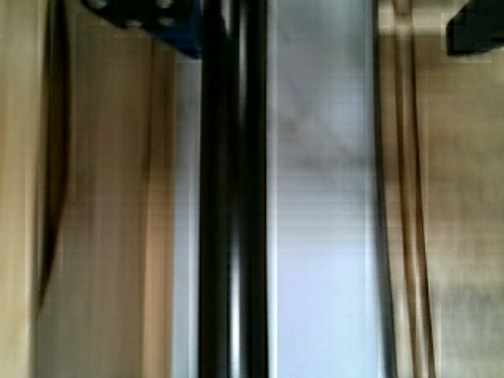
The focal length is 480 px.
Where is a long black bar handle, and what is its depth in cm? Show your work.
Position in the image: (233, 164)
Opposite edges: (200, 188), (265, 188)
Apparent size = 265 - 200 = 65 px
Physical size ~ 2.0 cm
Distance from the camera = focal length * physical size / apparent size = 480 * 2.0 / 65 = 14.8 cm
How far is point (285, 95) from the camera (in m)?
0.240
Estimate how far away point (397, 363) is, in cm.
20.2
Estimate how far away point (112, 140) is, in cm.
17.6
